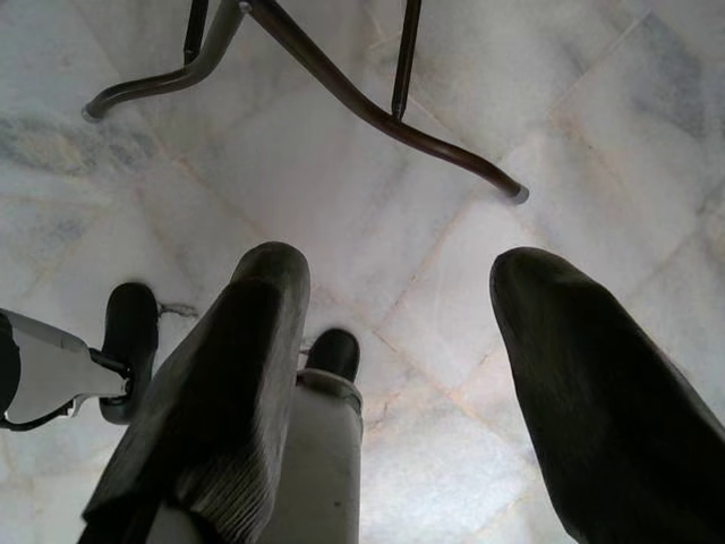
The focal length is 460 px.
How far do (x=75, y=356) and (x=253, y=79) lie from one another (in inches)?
17.36

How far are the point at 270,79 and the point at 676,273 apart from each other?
654 mm

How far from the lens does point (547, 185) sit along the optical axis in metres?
0.659

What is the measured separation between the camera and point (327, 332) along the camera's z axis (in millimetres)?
652

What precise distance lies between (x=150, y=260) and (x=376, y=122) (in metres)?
0.409

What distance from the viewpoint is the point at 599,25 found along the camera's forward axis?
0.670m

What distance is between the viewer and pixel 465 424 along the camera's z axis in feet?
2.120

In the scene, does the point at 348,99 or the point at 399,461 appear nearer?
the point at 348,99

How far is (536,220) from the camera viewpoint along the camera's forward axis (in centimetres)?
65.7

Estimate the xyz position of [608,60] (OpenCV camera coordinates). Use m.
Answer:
(0.367, -0.305, 0.667)

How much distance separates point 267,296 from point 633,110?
758 mm

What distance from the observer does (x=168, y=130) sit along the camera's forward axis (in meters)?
0.665

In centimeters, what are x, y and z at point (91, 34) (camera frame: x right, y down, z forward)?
(-39.9, -34.5, 67.4)

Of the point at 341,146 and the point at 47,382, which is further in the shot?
the point at 341,146

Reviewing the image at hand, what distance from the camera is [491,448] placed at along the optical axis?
0.644 m

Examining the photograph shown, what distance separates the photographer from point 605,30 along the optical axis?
26.36 inches

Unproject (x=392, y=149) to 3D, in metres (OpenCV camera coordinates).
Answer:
(0.046, -0.171, 0.660)

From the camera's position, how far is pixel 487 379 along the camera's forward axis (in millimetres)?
646

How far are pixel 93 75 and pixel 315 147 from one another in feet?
1.141

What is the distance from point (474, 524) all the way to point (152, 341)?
0.522m

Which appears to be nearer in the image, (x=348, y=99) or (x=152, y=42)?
(x=348, y=99)
